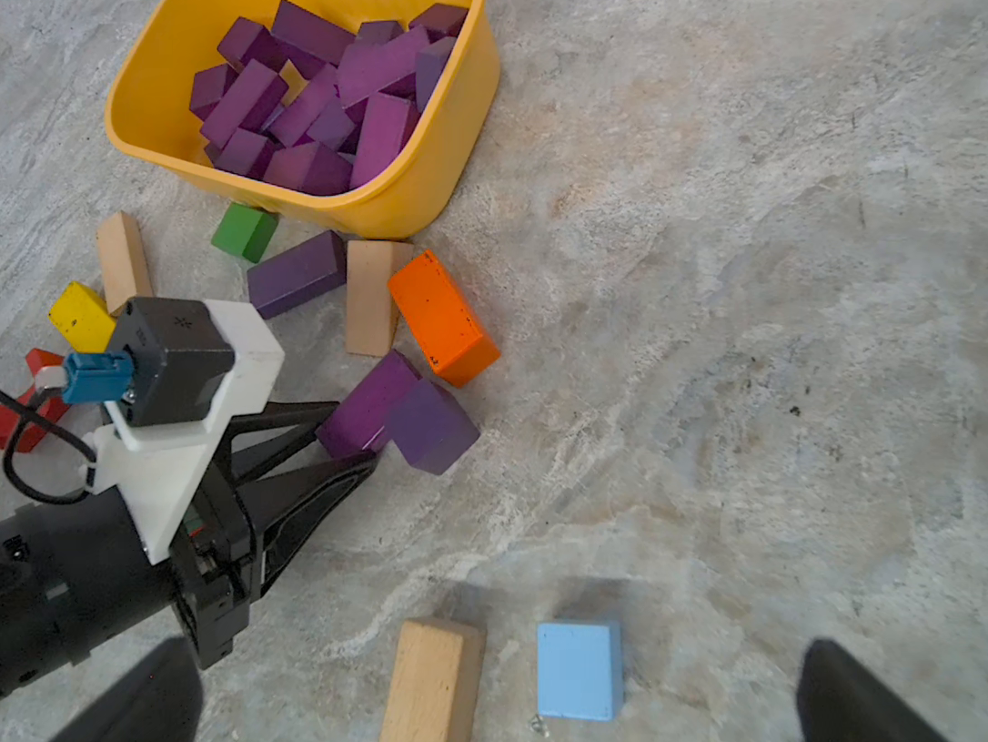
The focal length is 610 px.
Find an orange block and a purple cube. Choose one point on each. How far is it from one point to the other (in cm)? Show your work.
Orange block: pixel (457, 348), depth ≈ 32.0 cm
Purple cube: pixel (354, 431), depth ≈ 33.5 cm
Offset in the image plane ≈ 7.1 cm
Depth offset = 33.5 - 32.0 = 1.5 cm
Total distance = √(offset in the image plane² + depth offset²) = √(7.1² + 1.5²) = 7.3 cm
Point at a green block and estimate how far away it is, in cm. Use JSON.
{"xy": [245, 229], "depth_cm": 41.1}
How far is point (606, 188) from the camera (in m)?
0.356
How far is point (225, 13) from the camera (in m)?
0.454
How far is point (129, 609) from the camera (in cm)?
25.2
